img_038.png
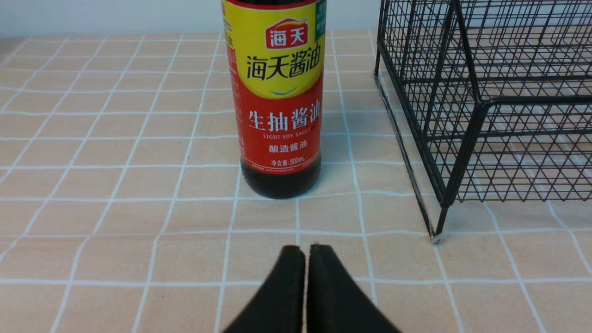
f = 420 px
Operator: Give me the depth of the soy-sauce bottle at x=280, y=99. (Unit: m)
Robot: 0.259 meters
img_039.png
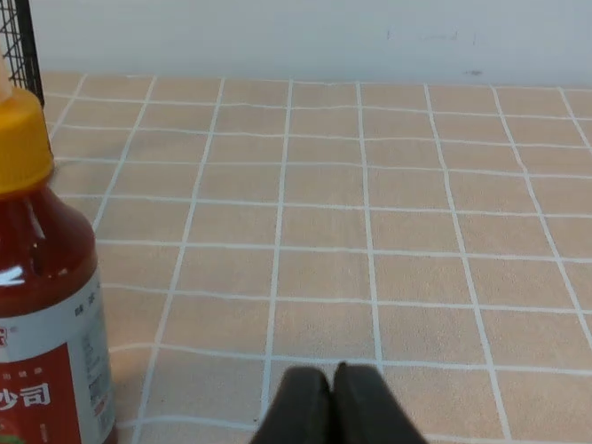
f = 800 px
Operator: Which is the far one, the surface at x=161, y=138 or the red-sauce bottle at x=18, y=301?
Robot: the surface at x=161, y=138
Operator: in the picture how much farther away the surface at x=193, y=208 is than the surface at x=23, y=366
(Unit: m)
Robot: 0.198 meters
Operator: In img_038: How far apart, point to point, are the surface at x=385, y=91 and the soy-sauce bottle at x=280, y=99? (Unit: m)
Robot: 0.211 meters
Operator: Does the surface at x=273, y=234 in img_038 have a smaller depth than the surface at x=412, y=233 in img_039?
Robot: yep
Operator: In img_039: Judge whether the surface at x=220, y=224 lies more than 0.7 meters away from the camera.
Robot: nope
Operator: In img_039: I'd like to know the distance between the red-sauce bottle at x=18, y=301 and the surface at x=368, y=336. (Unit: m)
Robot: 0.179 meters
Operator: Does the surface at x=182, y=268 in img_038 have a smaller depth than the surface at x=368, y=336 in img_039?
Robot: yep
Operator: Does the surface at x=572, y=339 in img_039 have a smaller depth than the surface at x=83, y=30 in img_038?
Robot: yep
